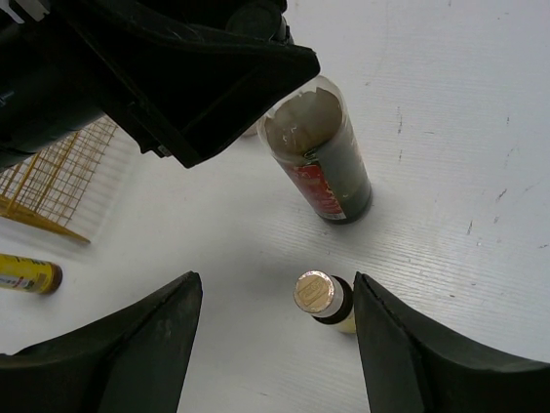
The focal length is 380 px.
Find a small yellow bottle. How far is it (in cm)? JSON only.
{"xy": [22, 273], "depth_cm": 46.2}
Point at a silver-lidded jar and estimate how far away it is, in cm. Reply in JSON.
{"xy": [324, 295], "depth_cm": 24.1}
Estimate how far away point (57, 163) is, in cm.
56.3
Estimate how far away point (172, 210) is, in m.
0.483
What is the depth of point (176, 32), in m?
0.153
